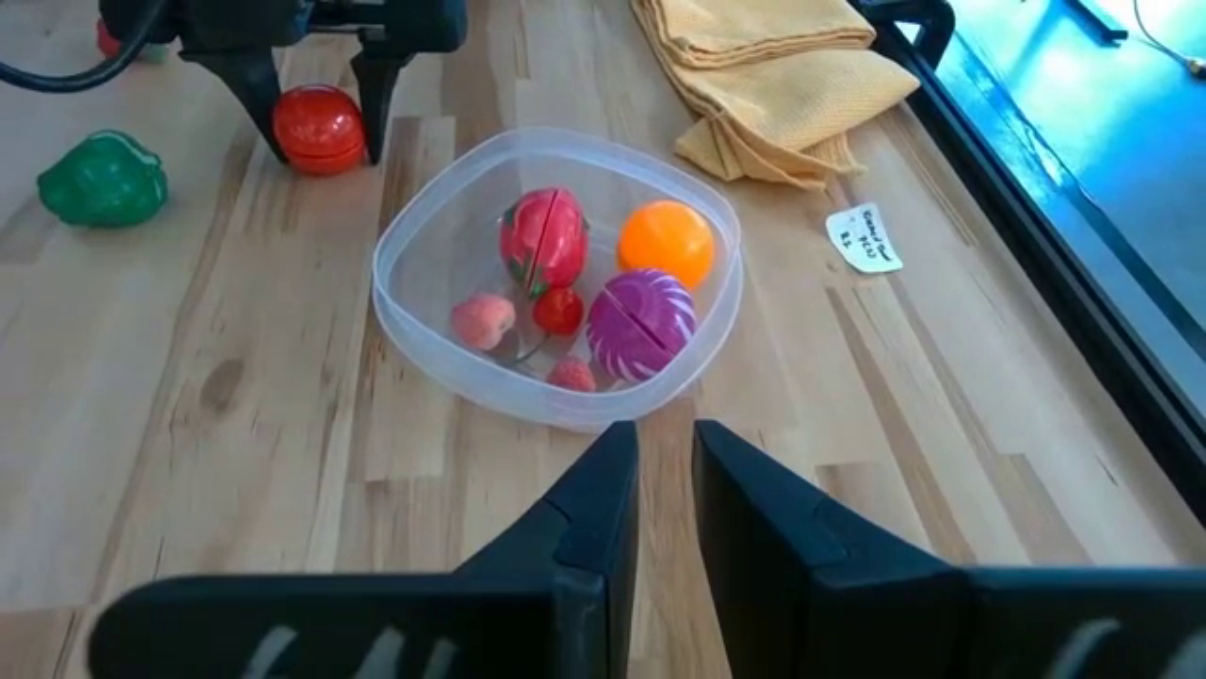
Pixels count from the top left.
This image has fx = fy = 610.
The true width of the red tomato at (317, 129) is 0.053 meters.
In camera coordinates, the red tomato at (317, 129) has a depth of 0.373 meters.
